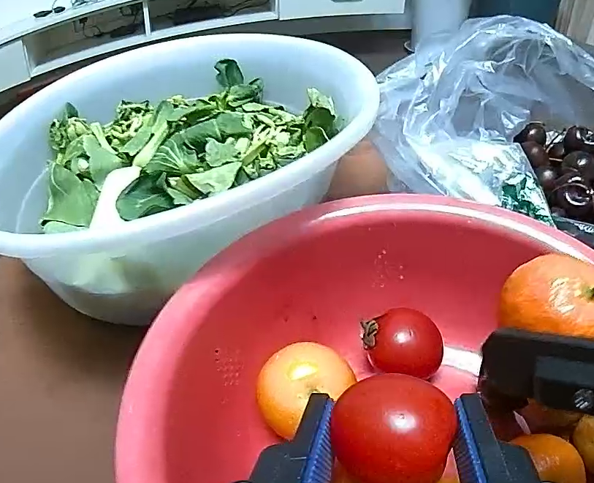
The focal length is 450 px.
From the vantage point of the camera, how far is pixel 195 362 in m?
0.147

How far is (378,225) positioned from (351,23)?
206.4 cm

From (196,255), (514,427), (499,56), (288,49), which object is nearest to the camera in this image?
(514,427)

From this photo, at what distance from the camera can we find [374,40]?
1.971 metres

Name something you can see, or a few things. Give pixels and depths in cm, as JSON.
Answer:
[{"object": "red tomato", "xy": [393, 434], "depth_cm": 10.2}, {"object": "red bowl", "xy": [188, 410], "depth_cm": 13.8}, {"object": "mandarin", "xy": [561, 297], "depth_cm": 11.3}]

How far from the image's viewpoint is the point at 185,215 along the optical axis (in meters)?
0.147

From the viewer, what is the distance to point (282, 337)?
0.594ft

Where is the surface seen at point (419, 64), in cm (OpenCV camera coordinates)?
(6.2, -9.9, 23.2)

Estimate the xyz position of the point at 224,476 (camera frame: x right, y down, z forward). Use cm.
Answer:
(-2.8, 7.7, 13.9)

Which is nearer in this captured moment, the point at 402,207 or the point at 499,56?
the point at 402,207

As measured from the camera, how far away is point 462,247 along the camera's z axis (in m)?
0.184

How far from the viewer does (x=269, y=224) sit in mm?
183

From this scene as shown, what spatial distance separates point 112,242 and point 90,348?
10.2 cm

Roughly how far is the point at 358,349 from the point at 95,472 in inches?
5.15

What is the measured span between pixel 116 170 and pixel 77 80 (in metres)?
0.116

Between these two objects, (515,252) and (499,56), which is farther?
(499,56)

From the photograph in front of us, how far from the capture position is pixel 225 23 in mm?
1650

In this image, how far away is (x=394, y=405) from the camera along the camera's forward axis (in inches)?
4.17
